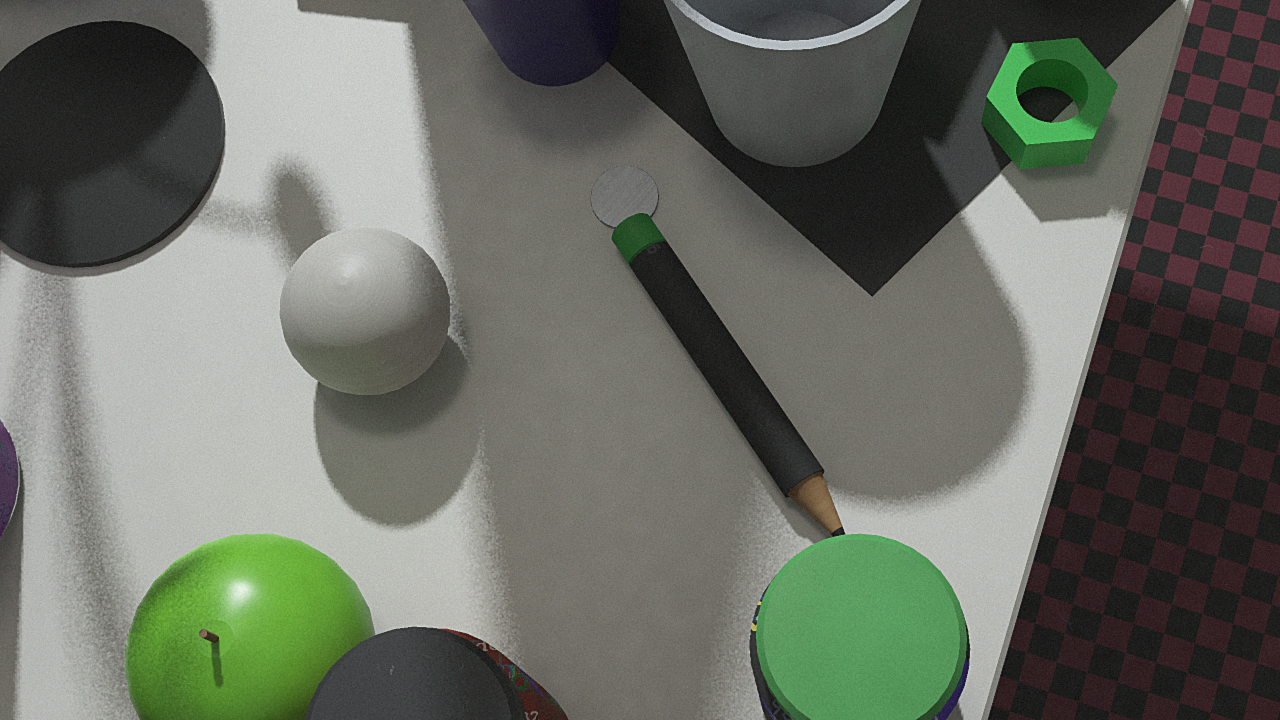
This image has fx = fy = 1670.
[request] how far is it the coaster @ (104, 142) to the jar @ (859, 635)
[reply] 34.7 centimetres
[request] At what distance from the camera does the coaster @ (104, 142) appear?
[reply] 62.1 centimetres
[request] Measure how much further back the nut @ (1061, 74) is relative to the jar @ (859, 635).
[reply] 13.7 centimetres
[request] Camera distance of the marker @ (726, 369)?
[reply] 55.7 centimetres
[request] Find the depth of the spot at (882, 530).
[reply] 55.1 centimetres
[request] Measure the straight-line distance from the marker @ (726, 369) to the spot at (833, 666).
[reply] 14.0 centimetres
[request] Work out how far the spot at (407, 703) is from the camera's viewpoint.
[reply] 44.4 centimetres
